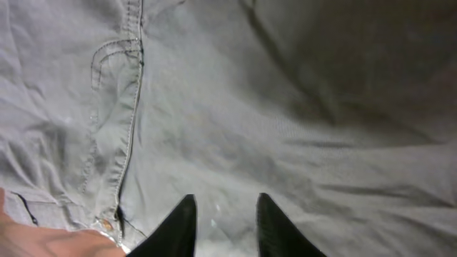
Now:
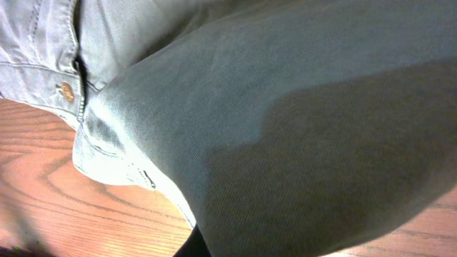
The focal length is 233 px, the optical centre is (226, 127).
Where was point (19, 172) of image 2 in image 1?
[21, 235]
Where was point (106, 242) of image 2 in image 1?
out of view
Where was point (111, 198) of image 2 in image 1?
out of view
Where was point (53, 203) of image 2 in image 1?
out of view
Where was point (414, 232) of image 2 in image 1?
out of view
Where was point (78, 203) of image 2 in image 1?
out of view
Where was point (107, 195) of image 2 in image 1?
out of view
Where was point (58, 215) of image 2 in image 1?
out of view
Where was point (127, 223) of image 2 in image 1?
out of view
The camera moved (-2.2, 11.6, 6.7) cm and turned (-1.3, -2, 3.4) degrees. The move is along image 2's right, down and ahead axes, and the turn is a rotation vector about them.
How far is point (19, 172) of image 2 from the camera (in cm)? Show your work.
In image 1: (21, 235)
Lens distortion: small
Corrected for the turn = (21, 235) rotated by (1.3, 2, -3.4) degrees = (43, 237)
Parallax in y = 237 - 172 = 65 px
Pixels from centre = 237 - 127 = 110 px
Depth = (focal length * move down - pixels from centre * move ahead) / parallax = (233 * 11.6 - 110 * 6.7) / 65 = (2702.8 - 737) / 65 = 1965.8 / 65 = 30.2 cm
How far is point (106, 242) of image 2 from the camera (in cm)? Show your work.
In image 1: out of view, so can't triangulate
Depth ~ 28.8 cm
